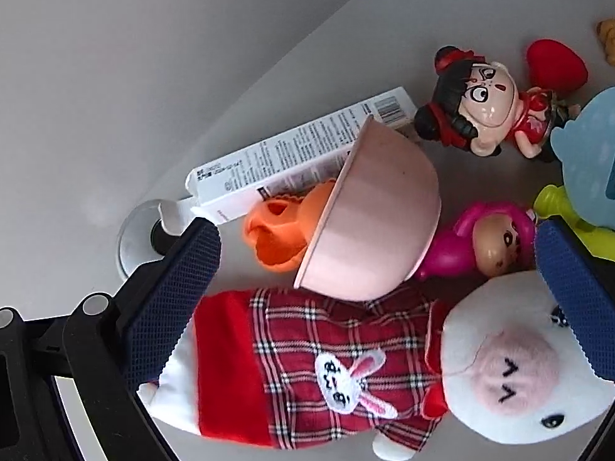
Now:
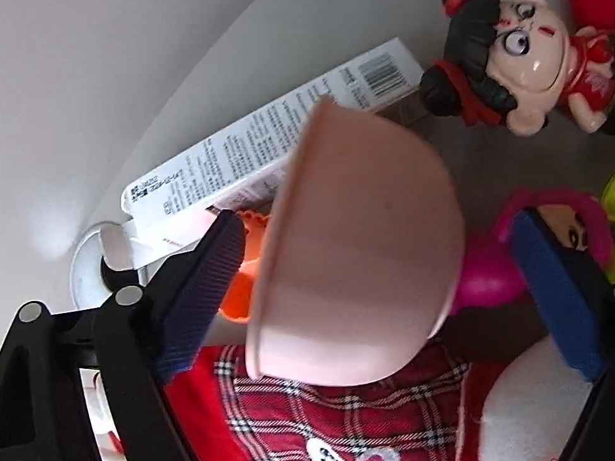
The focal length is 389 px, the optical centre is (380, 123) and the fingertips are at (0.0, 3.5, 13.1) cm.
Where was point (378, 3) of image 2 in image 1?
[384, 61]
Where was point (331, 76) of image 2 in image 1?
[354, 108]
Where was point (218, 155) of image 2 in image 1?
[270, 153]
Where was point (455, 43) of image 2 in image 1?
[440, 92]
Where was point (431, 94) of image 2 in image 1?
[421, 124]
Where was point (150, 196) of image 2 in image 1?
[214, 177]
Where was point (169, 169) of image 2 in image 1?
[230, 159]
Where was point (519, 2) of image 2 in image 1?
[485, 67]
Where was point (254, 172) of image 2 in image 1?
[297, 166]
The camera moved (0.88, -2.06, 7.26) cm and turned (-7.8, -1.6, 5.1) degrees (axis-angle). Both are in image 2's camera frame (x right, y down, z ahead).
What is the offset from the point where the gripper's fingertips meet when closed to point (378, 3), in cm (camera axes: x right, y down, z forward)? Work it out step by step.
In image 1: (384, 61)
Lens distortion: small
Without the rotation = (384, 61) rotated by (7.8, 1.6, -5.1) degrees = (387, 5)
Shift in x = 387 - 378 = 9 px, too small to triangulate
Depth: about 21.3 cm
Right of the camera: about -0.1 cm
Down from the camera: about -6.8 cm
Offset = (right, down, depth) - fingertips = (-0.1, -6.8, 21.3) - (0.0, 3.5, 13.1) = (-0.1, -10.3, 8.2) cm
Between the fingers? no
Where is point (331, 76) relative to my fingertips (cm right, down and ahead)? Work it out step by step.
In image 1: (354, 108)
Lens distortion: small
Without the rotation = (354, 108) rotated by (7.8, 1.6, -5.1) degrees = (361, 56)
Shift in x = 361 - 331 = 30 px
Pixels from centre = 361 - 380 = -19 px
Depth = (focal length * move right - pixels from centre * move ahead) / shift = (389 * 0.88 - (-19) * 7.26) / 30 = (342.32 - (-137.94)) / 30 = 480.26 / 30 = 16.0 cm
Right of the camera = (x - centre x) * depth / focal length = (331 - 380) * 16.0 / 389 = -2.0 cm
Down from the camera = (y - centre y) * depth / focal length = (76 - 123) * 16.0 / 389 = -1.9 cm
Offset = (right, down, depth) - fingertips = (-2.0, -1.9, 16.0) - (0.0, 3.5, 13.1) = (-2.0, -5.4, 2.9) cm
Between the fingers? no
